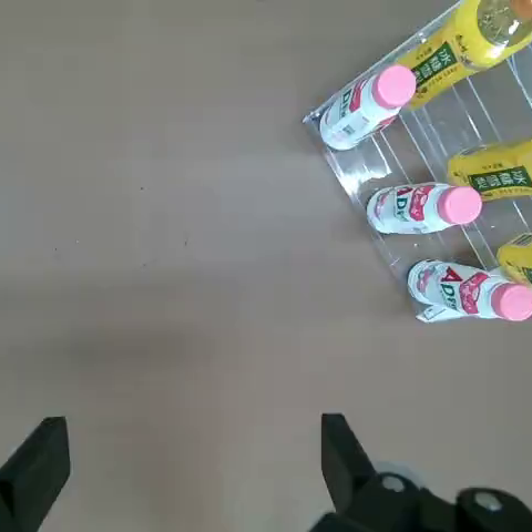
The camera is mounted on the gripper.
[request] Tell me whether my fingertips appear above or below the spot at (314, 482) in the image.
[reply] Above
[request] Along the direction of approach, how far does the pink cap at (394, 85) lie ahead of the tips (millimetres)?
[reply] 293 millimetres
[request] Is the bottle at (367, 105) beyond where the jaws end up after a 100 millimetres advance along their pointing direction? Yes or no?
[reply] Yes
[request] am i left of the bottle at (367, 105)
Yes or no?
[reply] Yes
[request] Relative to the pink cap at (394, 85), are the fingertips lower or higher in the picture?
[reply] Lower
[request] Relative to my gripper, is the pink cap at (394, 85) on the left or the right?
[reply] Right
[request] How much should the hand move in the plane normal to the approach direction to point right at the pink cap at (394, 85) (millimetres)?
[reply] Right 178 millimetres and up 203 millimetres
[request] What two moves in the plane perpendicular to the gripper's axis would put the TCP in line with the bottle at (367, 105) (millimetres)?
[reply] Right 161 millimetres and up 191 millimetres
